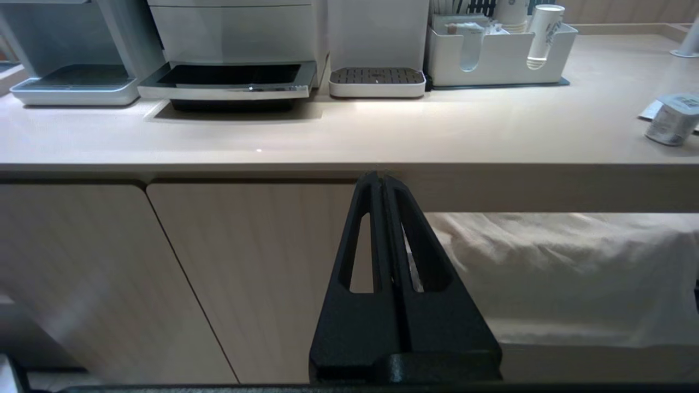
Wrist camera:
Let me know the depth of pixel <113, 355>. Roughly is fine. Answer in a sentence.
The picture puts pixel <113, 355> at a depth of 92cm.

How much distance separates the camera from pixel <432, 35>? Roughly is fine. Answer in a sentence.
The camera is separated from pixel <432, 35> by 69cm.

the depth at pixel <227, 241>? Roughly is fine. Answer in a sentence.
The distance from the camera to pixel <227, 241> is 61cm.

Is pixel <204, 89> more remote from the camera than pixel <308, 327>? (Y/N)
N

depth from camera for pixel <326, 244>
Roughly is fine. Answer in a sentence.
Pixel <326, 244> is at a depth of 61cm.

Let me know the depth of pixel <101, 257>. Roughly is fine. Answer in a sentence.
Pixel <101, 257> is at a depth of 66cm.

